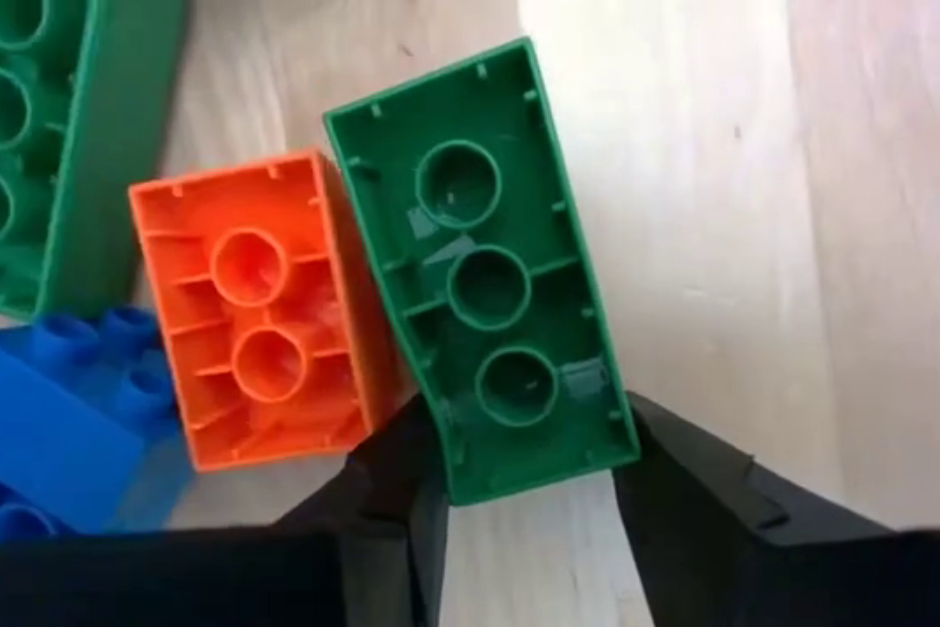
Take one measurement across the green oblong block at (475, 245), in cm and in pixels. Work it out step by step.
Real size ≈ 6.2 cm
Edges: (427, 77), (543, 484)
Size in the image = √((543 − 427)² + (484 − 77)²) = 423 px
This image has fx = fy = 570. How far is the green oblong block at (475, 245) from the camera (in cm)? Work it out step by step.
Distance from the camera = focal length × real size / size in the image = 570 × 6.2 / 423 = 8.4 cm
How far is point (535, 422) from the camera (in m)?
0.081
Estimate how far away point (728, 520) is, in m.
0.064
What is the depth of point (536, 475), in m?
0.086
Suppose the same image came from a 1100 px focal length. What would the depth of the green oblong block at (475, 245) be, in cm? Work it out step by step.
Distance from the camera = focal length × real size / size in the image = 1100 × 6.2 / 423 = 16.1 cm
